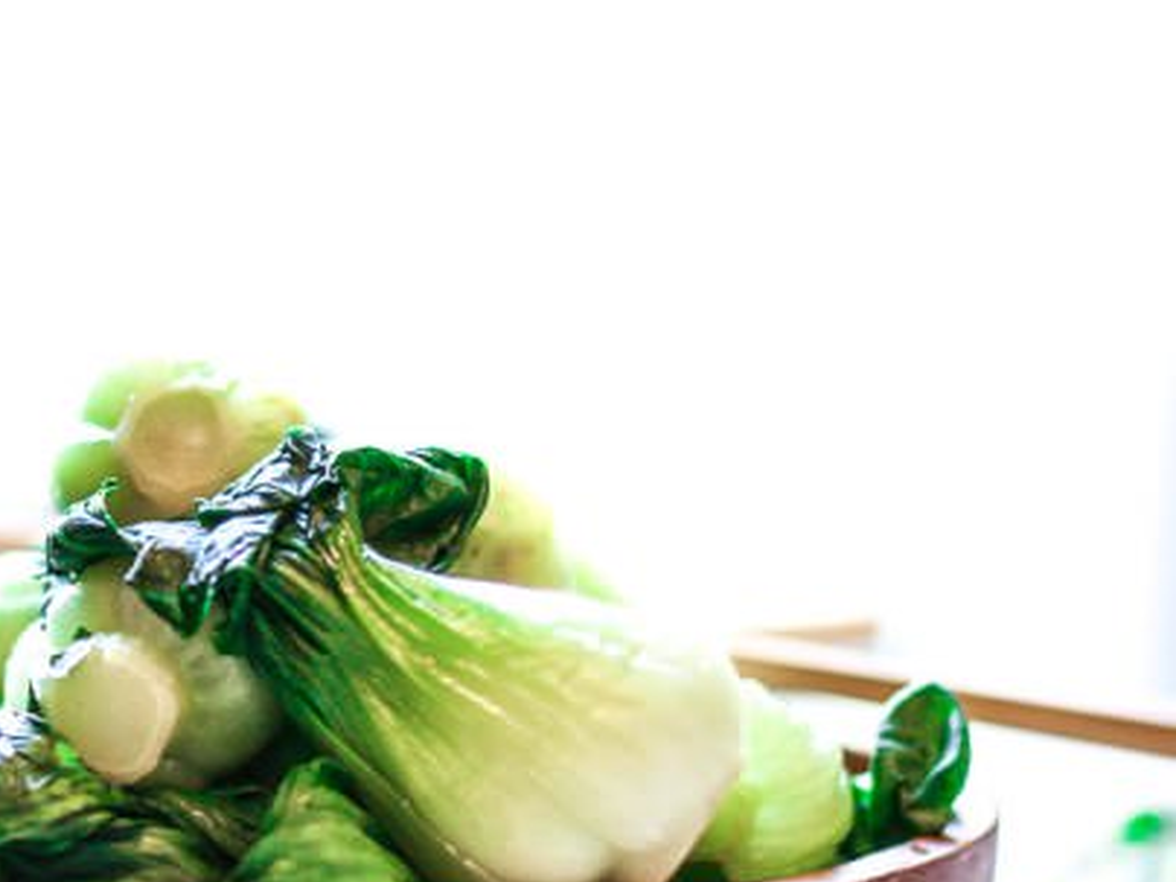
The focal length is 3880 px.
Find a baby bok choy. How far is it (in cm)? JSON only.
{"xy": [443, 673], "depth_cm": 48.8}
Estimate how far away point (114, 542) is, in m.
0.509
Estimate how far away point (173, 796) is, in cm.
49.9
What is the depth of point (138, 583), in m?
0.501
